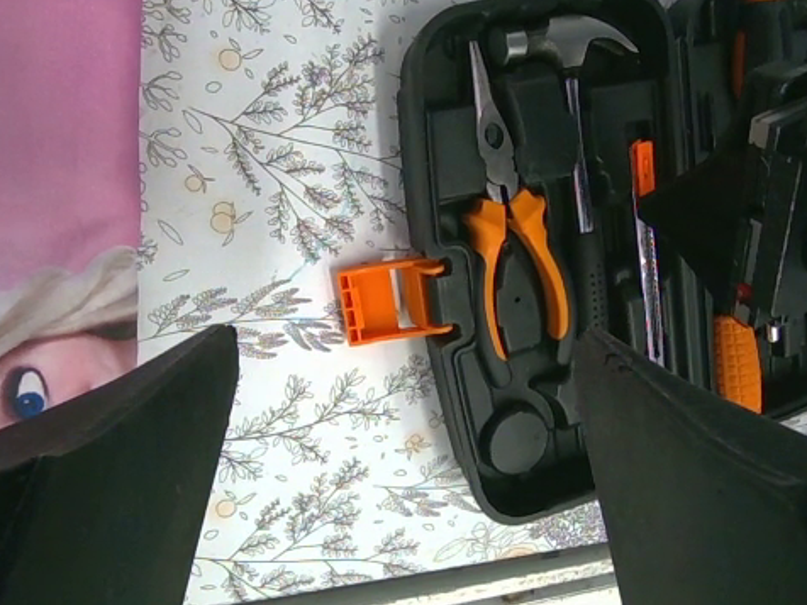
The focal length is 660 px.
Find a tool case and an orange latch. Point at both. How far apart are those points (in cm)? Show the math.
Tool case: at (665, 94), depth ≈ 33.0 cm
Orange latch: at (372, 305), depth ≈ 31.2 cm
Offset in the image plane ≈ 18.0 cm
Depth offset = 33.0 − 31.2 = 1.8 cm
Straight-line distance = √(offset in the image plane² + depth offset²) = √(18.0² + 1.8²) = 18.1 cm
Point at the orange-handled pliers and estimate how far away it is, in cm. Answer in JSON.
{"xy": [511, 207], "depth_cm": 31.2}
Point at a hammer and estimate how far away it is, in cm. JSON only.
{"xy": [563, 43], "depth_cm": 31.0}
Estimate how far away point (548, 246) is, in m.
0.321
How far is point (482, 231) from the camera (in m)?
0.307
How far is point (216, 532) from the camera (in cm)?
30.4
